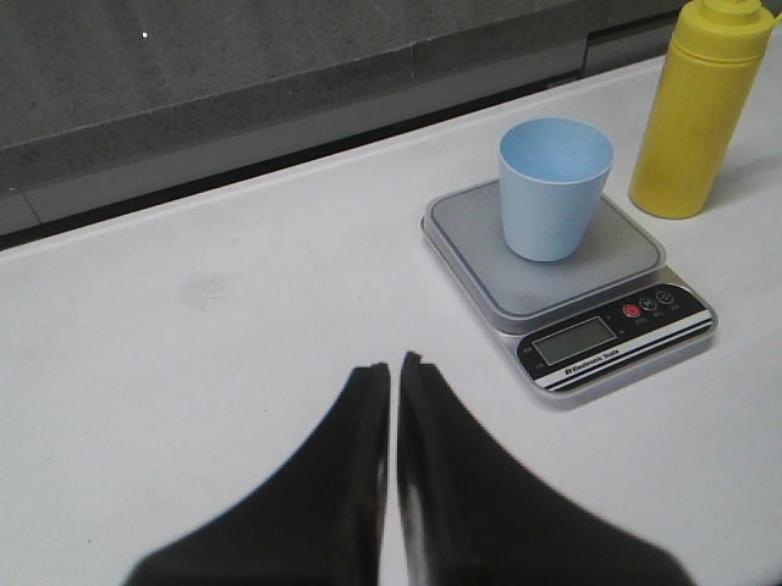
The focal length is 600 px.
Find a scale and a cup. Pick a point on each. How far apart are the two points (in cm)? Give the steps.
Scale: at (595, 320), depth ≈ 42.2 cm
Cup: at (555, 159), depth ≈ 43.6 cm
Difference in the image plane ≈ 11.8 cm
Depth difference = 43.6 − 42.2 = 1.4 cm
Total distance = √(difference in the image plane² + depth difference²) = √(11.8² + 1.4²) = 11.9 cm
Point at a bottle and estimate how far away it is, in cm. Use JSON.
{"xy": [721, 36], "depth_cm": 40.0}
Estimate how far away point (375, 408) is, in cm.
9.9
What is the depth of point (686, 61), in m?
0.424
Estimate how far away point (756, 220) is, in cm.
51.0
